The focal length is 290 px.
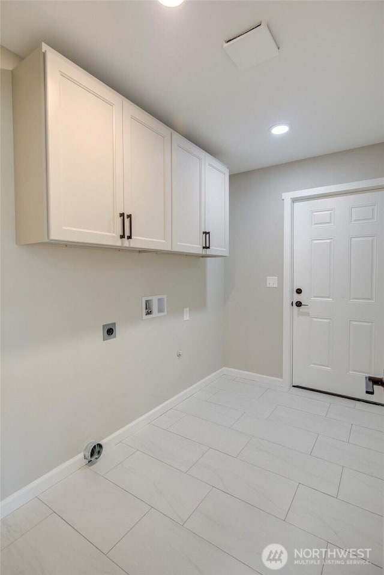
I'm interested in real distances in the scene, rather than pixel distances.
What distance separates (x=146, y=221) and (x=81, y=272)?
533mm

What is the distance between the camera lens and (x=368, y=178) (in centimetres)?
272

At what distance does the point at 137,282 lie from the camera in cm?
234

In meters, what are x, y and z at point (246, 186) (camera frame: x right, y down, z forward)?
(0.64, -1.17, 3.37)

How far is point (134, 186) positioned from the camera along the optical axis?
184 centimetres

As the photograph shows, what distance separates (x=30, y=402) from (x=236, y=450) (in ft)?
4.62

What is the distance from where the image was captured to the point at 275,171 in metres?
3.17

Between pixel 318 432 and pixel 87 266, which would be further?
pixel 318 432

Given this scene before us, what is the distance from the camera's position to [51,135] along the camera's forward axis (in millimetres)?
1390

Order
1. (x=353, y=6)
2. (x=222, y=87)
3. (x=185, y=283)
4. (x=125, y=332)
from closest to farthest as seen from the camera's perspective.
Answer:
(x=353, y=6) < (x=222, y=87) < (x=125, y=332) < (x=185, y=283)

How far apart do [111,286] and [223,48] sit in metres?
1.57

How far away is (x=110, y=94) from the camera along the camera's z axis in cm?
166

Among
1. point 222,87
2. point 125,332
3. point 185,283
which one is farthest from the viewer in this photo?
point 185,283

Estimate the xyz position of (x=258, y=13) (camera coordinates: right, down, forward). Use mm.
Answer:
(308, -1263, 1334)

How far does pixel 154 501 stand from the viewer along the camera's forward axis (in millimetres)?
1634

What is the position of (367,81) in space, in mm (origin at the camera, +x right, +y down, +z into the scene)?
(1096, -1291, 1812)

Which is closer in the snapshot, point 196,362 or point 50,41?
point 50,41

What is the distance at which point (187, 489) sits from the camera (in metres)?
1.72

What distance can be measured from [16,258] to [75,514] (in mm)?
1400

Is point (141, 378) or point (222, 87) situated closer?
point (222, 87)

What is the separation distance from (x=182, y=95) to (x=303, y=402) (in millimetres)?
2842

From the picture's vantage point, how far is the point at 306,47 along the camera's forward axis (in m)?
1.54

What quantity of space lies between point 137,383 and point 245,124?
2.26 metres
